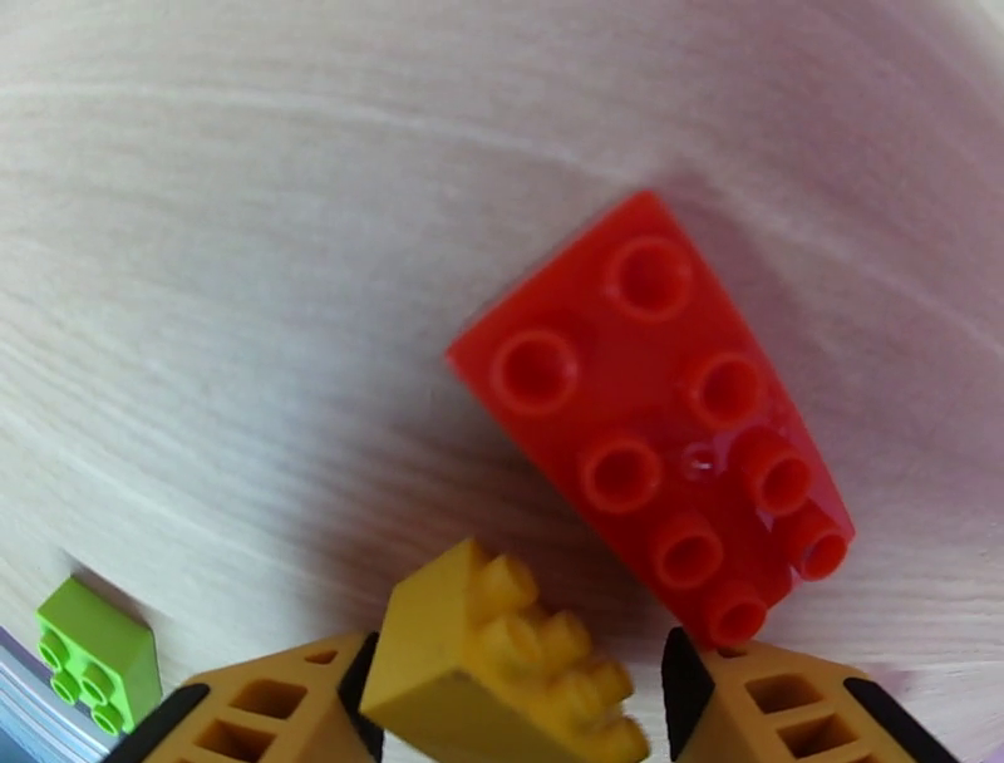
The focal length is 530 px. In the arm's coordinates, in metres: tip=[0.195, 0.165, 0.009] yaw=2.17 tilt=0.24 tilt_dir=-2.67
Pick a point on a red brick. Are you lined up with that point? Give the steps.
Red brick: pixel (653, 413)
Spot straight below the gripper: (528, 641)
Error right in the picture ≈ 0.014 m
Error up in the picture ≈ 0.051 m
Picture right, in the arm's axes = (cos(yaw), sin(yaw)) = (cos(2.17), sin(2.17)) = (-0.564, 0.826)
Picture up, in the arm's axes = (-sin(yaw), cos(yaw)) = (-0.826, -0.564)
Move = error right · picture right + error up · picture up = 0.014 · (-0.564, 0.826) + 0.051 · (-0.826, -0.564) = (-0.050, -0.017) m
New position = tip + move = (0.195, 0.165) + (-0.050, -0.017) = (0.145, 0.148) m
Length of the move = √((-0.050)² + (-0.017)²) = 0.053 m
Lined up (within 0.02 m)? 0.053 ≥ 0.02, so no
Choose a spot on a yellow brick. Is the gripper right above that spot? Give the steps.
Yellow brick: pixel (483, 646)
Spot straight below the gripper: (528, 641)
Error right in the picture ≈ -0.008 m
Error up in the picture ≈ 0.021 m
Picture right, in the arm's axes = (cos(yaw), sin(yaw)) = (cos(2.17), sin(2.17)) = (-0.564, 0.826)
Picture up, in the arm's axes = (-sin(yaw), cos(yaw)) = (-0.826, -0.564)
Move = error right · picture right + error up · picture up = -0.008 · (-0.564, 0.826) + 0.021 · (-0.826, -0.564) = (-0.013, -0.018) m
New position = tip + move = (0.195, 0.165) + (-0.013, -0.018) = (0.182, 0.147) m
Length of the move = √((-0.013)² + (-0.018)²) = 0.022 m
Lined up (within 0.02 m)? 0.022 ≥ 0.02, so no
